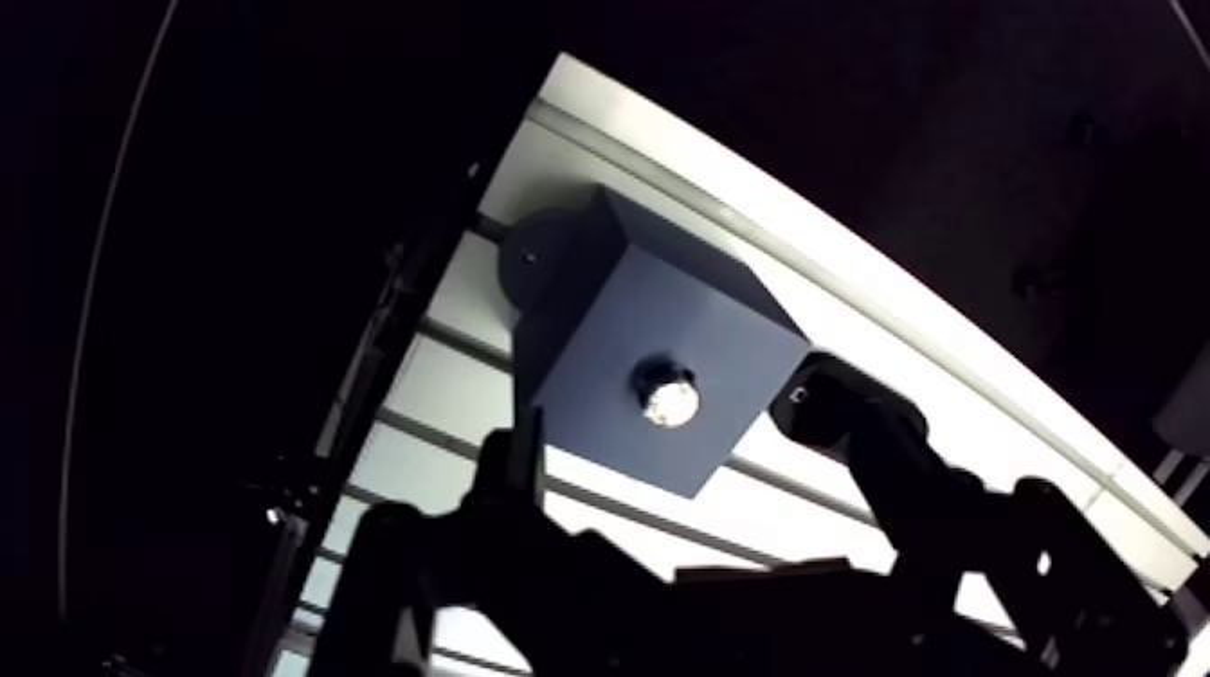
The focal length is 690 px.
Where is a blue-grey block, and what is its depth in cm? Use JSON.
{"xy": [649, 297], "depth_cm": 21.1}
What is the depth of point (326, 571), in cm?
34.8
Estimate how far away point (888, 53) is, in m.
1.125
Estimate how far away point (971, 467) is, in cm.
35.9
